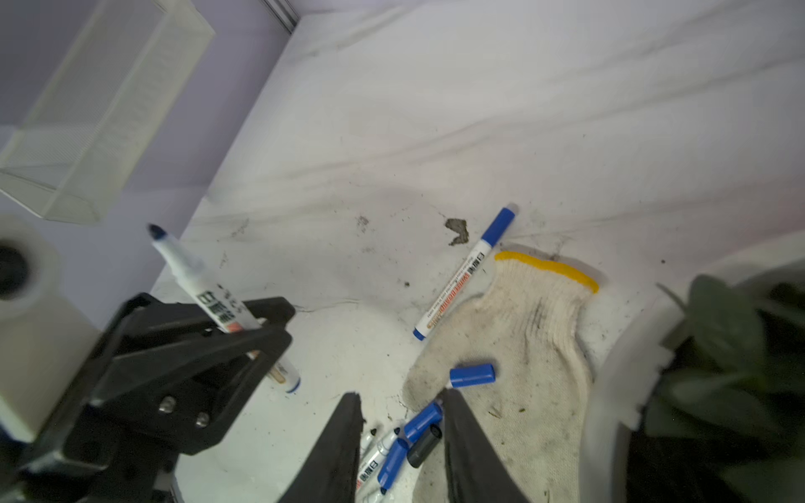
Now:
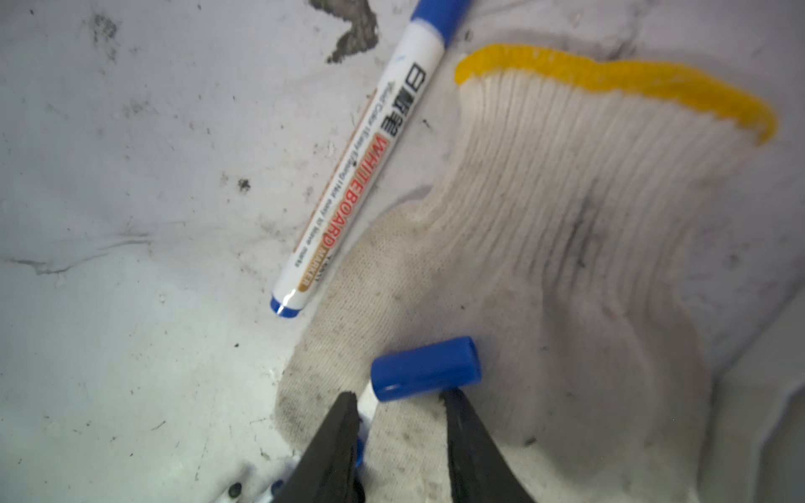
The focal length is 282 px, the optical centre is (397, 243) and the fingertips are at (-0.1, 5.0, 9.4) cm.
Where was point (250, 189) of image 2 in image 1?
[409, 286]
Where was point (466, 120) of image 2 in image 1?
[497, 272]
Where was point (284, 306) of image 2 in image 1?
[420, 333]
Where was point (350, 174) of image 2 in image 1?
[454, 285]
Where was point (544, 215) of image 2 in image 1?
[524, 307]
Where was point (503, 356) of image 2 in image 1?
[508, 363]
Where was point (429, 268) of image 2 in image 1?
[481, 324]
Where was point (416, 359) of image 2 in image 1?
[469, 370]
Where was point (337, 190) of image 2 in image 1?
[448, 290]
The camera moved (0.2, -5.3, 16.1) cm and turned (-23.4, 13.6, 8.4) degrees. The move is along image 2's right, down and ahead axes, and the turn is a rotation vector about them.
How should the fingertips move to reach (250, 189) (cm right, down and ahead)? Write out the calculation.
In image 1: (409, 286)
Lens distortion: small
Without the rotation = (409, 286) rotated by (23.4, -13.6, -8.4) degrees = (338, 171)
Parallax in x = 338 - 250 = 88 px
Pixels from centre = 338 - 397 = -59 px
Depth = (focal length * move right - pixels from centre * move ahead) / parallax = (282 * 0.2 - (-59) * 16.1) / 88 = (56.4 - (-949.9)) / 88 = 1006.3 / 88 = 11.4 cm
Right of the camera = (x - centre x) * depth / focal length = (250 - 397) * 11.4 / 282 = -5.9 cm
Down from the camera = (y - centre y) * depth / focal length = (189 - 243) * 11.4 / 282 = -2.2 cm
From the fingertips = (right, down, depth) - fingertips = (-5.9, -2.2, 11.4) - (-0.1, 5.0, 9.4) = (-5.8, -7.2, 2.0) cm
Between the fingers? no
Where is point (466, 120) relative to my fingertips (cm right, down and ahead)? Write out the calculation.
In image 1: (497, 272)
Lens distortion: small
Without the rotation = (497, 272) rotated by (23.4, -13.6, -8.4) degrees = (423, 145)
Parallax in x = 423 - 466 = -43 px
Pixels from centre = 423 - 397 = 26 px
Depth = (focal length * move right - pixels from centre * move ahead) / parallax = (282 * 0.2 - 26 * 16.1) / (-43) = (56.4 - 418.6) / (-43) = -362.2 / (-43) = 8.4 cm
Right of the camera ~ 2.1 cm
Down from the camera ~ -3.4 cm
From the fingertips = (right, down, depth) - fingertips = (2.1, -3.4, 8.4) - (-0.1, 5.0, 9.4) = (2.2, -8.4, -1.0) cm
Between the fingers? no
